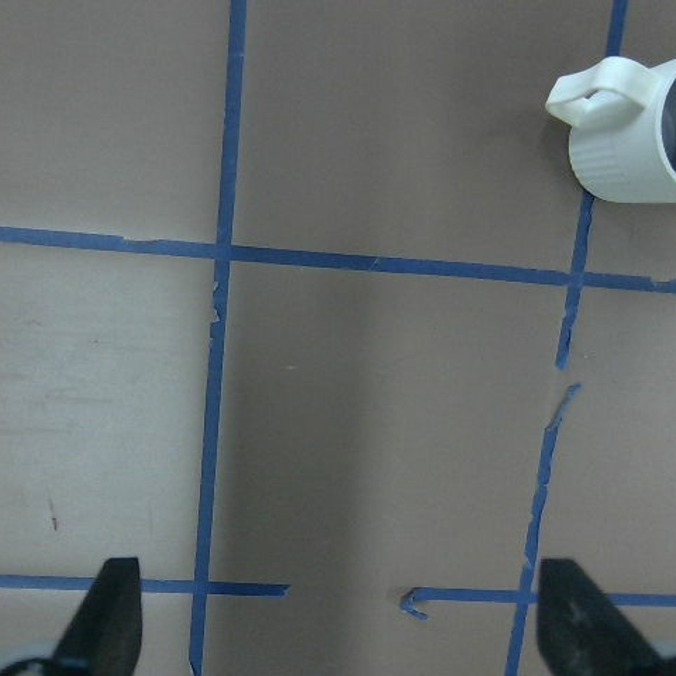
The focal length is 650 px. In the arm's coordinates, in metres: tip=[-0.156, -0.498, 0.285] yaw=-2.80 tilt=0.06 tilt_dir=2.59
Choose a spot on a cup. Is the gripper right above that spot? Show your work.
Cup: at (651, 127)
Going straight down, the gripper lands at: (285, 358)
Gap right in the picture: about 0.197 m
Gap up in the picture: about 0.139 m
Picture right, in the arm's axes = (cos(yaw), sin(yaw)) = (cos(-2.80), sin(-2.80)) = (-0.942, -0.335)
Picture up, in the arm's axes = (-sin(yaw), cos(yaw)) = (0.335, -0.942)
Move = gap right * picture right + gap up * picture up = 0.197 * (-0.942, -0.335) + 0.139 * (0.335, -0.942) = (-0.139, -0.197) m
Target = tip + move = (-0.156, -0.498) + (-0.139, -0.197) = (-0.295, -0.695) m
Distance to move = sqrt((-0.139)^2 + (-0.197)^2) = 0.241 m
Lined up (within 0.02 m)? 0.241 >= 0.02, so no
